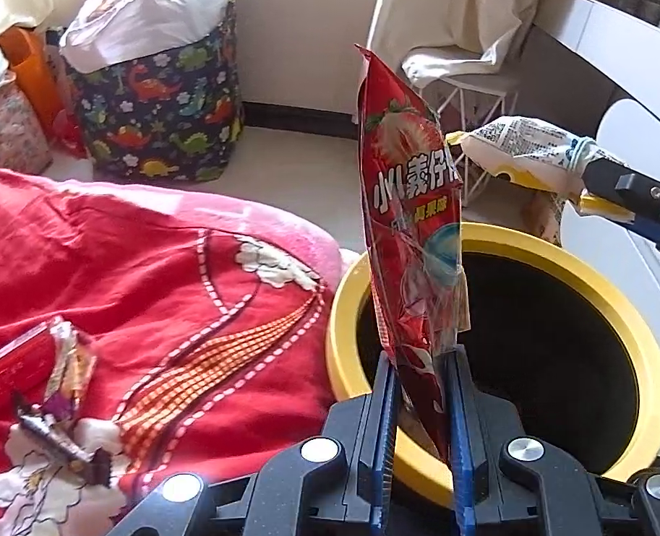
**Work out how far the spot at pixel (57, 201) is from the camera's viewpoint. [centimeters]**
Somewhere near 36.2 centimeters.

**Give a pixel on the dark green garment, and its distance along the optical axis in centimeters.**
There isn't a dark green garment in this view.

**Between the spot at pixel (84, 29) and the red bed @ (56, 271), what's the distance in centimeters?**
roughly 92.9 centimeters

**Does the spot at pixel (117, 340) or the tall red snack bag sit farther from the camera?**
The spot at pixel (117, 340) is the more distant one.

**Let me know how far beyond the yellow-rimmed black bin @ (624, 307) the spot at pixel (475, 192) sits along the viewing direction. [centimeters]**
I'd say 103.6 centimeters.

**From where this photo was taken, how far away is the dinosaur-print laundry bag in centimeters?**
It's about 107.4 centimeters away.

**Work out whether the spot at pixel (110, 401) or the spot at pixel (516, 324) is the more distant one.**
It's the spot at pixel (516, 324).

